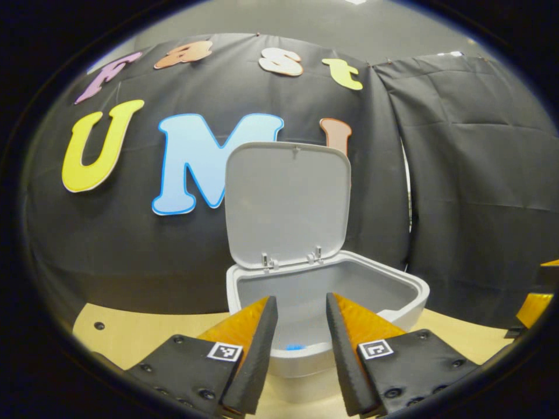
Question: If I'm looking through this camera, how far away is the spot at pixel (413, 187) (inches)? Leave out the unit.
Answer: 29.4

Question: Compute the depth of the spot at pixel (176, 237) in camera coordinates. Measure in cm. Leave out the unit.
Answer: 49.0

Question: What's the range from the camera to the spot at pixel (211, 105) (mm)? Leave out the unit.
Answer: 497

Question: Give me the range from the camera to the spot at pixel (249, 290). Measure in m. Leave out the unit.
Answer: 0.265

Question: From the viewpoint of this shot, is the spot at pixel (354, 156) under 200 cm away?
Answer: Yes

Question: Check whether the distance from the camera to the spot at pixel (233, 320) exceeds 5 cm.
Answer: Yes

